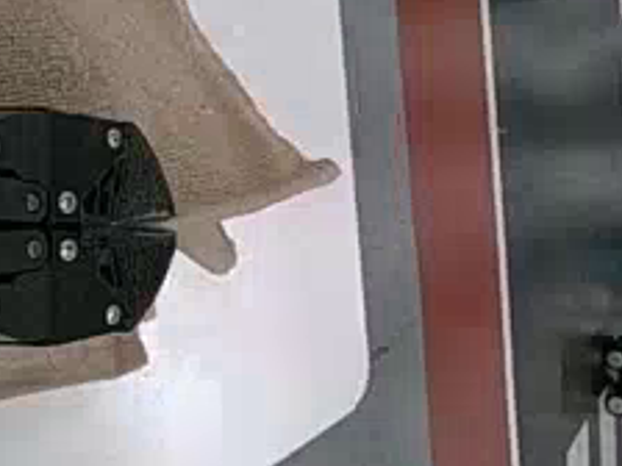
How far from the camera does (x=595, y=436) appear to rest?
14.772ft

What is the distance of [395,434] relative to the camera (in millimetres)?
2602

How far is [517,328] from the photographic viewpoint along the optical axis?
3.231 metres

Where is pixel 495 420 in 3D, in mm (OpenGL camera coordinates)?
(945, -957, -3003)

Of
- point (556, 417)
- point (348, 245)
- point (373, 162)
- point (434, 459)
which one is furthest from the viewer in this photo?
point (556, 417)

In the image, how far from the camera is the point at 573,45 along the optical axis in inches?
166.29

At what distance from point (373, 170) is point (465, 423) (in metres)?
1.464

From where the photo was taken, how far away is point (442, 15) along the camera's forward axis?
2.564 meters

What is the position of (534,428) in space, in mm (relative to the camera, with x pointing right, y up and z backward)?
(1312, -1148, -3422)

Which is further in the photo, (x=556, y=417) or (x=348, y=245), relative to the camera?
(x=556, y=417)

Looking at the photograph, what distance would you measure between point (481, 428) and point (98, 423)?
9.546 feet

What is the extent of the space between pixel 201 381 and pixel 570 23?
4576 millimetres

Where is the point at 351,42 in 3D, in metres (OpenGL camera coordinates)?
(0.139, 0.640, -2.011)

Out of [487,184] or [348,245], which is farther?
[487,184]

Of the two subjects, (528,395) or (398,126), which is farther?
(528,395)

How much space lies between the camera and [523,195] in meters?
3.313

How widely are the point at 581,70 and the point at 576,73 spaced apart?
0.200m

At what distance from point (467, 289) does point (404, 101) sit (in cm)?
101.1

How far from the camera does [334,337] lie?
1.618ft

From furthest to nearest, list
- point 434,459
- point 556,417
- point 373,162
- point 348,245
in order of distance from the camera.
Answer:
point 556,417 → point 434,459 → point 373,162 → point 348,245

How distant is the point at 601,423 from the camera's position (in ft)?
15.113

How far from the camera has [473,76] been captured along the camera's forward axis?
2.805m

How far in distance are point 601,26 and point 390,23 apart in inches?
145.61
